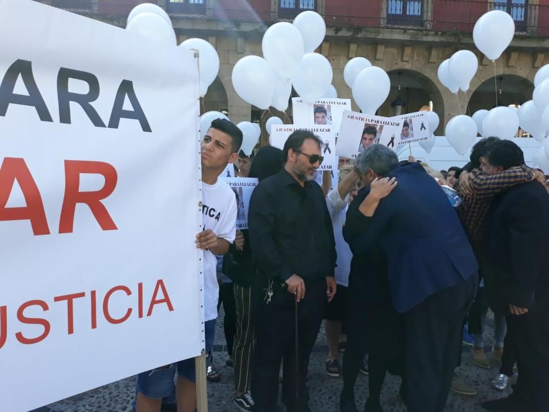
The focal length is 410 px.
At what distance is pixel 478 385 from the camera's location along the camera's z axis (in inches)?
127

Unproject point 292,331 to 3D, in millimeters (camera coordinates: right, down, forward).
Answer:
(111, 792, 2570)

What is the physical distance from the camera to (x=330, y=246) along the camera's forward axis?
275 cm

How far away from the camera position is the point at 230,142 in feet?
7.28

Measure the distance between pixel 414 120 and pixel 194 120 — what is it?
3.21 meters

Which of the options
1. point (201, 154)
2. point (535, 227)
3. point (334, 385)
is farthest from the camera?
point (334, 385)

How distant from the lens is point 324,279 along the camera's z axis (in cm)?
270

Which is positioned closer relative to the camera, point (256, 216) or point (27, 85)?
point (27, 85)

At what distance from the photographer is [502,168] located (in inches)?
113

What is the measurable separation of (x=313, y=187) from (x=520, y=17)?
1395cm

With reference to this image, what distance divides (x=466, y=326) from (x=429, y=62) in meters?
10.5

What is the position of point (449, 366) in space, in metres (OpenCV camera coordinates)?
(1.03, 0.95, 2.41)

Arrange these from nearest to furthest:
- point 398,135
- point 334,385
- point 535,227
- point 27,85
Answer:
point 27,85, point 535,227, point 334,385, point 398,135

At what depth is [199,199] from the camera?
1709mm

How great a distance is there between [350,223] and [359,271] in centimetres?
44

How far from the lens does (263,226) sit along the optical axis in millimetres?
2473

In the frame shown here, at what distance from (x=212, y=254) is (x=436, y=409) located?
161 centimetres

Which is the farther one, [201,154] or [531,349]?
[531,349]

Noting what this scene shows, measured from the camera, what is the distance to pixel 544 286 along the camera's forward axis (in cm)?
279

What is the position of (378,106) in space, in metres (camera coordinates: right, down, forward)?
(1.37, -1.32, 5.41)

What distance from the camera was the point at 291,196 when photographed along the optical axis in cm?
256

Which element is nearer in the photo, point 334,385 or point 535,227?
point 535,227

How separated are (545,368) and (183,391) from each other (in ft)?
7.60
